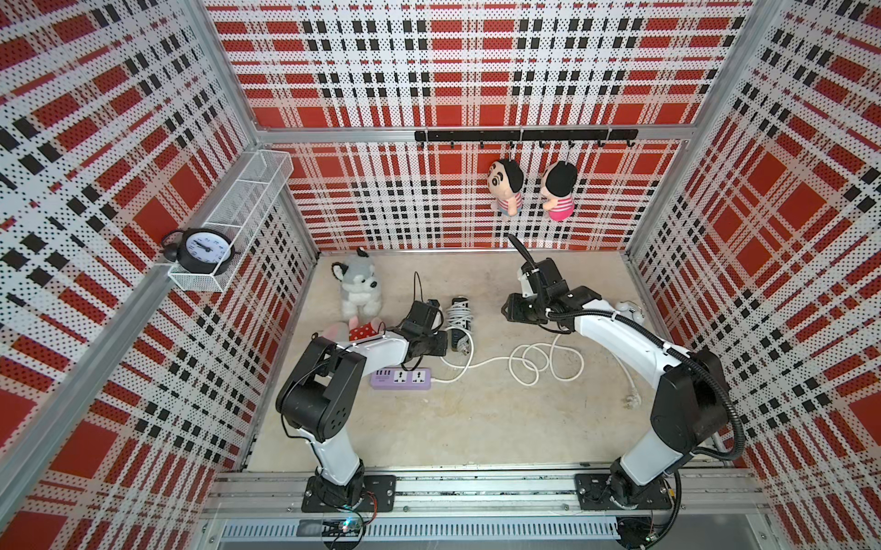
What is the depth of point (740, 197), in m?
0.799
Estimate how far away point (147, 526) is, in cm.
60.6
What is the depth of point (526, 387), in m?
0.909
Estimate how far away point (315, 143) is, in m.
0.953
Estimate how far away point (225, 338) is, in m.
0.811
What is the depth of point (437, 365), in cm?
95.0
